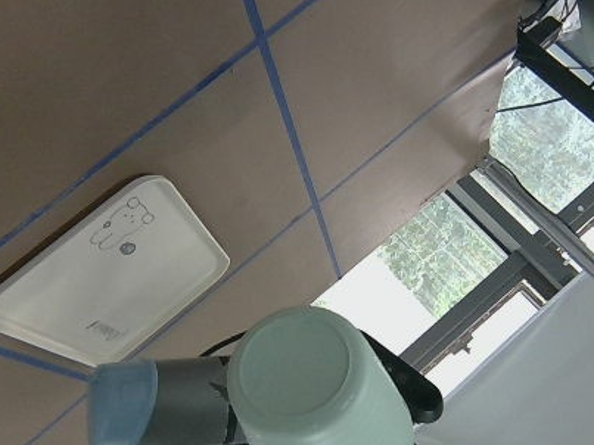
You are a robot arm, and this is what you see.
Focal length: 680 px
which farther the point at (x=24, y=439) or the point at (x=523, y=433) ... the point at (x=523, y=433)
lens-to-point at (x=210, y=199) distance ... 79.9 cm
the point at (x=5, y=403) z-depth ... 82.5 cm
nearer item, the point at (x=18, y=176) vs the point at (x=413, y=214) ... the point at (x=18, y=176)
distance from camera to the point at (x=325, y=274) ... 129.2 cm
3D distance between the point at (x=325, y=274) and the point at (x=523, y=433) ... 160.0 cm
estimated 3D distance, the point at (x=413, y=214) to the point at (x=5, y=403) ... 85.1 cm
